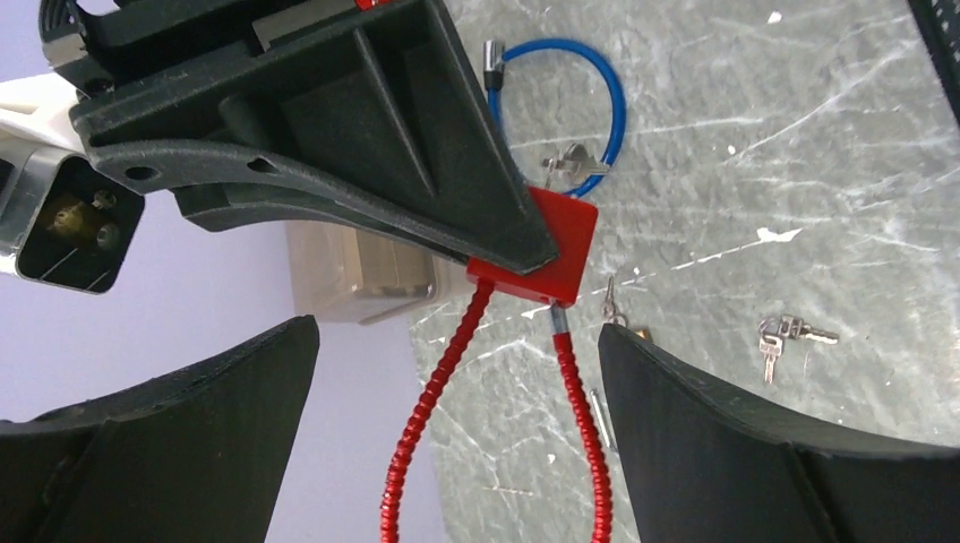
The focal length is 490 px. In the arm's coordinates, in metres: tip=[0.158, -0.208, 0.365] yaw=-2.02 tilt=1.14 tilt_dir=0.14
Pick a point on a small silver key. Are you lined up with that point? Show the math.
Small silver key: at (771, 342)
Where the gripper would land if lowered vertically: (824, 292)
Gap right in the picture ≈ -0.036 m
Gap up in the picture ≈ -0.044 m
Picture right, in the arm's axes = (cos(yaw), sin(yaw)) = (cos(-2.02), sin(-2.02)) = (-0.434, -0.901)
Picture up, in the arm's axes = (-sin(yaw), cos(yaw)) = (0.901, -0.434)
Move = gap right * picture right + gap up * picture up = -0.036 * (-0.434, -0.901) + (-0.044) * (0.901, -0.434) = (-0.024, 0.052) m
Target = tip + move = (0.158, -0.208) + (-0.024, 0.052) = (0.134, -0.156) m
Length of the move = sqrt((-0.024)^2 + 0.052^2) = 0.057 m
Lined up (within 0.02 m)? 0.057 >= 0.02, so no
